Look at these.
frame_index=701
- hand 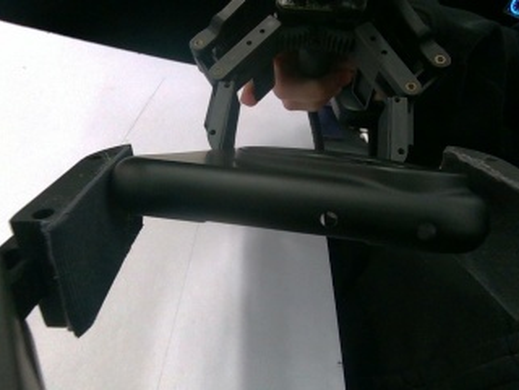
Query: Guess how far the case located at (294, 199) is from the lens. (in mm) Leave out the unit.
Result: 78
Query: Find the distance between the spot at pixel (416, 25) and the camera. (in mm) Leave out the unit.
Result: 180
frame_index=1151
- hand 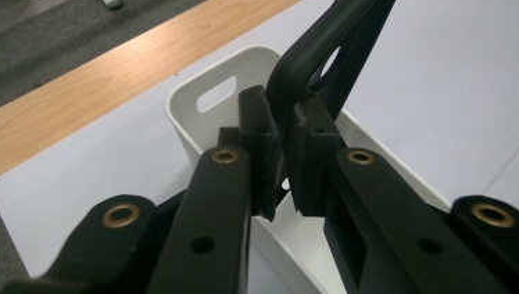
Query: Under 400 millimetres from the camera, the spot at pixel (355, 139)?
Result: yes
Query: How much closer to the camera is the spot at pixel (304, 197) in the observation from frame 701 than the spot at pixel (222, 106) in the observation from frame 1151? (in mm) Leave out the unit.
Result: 183
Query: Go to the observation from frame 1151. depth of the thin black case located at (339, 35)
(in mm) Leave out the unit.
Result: 102
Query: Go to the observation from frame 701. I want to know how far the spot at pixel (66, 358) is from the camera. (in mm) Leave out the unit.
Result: 193
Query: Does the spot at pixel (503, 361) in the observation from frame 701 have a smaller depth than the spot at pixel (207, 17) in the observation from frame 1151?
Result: yes
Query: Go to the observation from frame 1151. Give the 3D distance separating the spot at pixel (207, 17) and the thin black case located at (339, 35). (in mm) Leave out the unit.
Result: 350
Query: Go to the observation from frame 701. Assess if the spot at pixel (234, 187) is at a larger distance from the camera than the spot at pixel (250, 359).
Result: no
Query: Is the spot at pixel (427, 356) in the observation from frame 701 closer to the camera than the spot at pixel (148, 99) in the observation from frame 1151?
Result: yes
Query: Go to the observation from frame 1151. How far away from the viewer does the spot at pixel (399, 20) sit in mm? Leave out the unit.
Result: 389
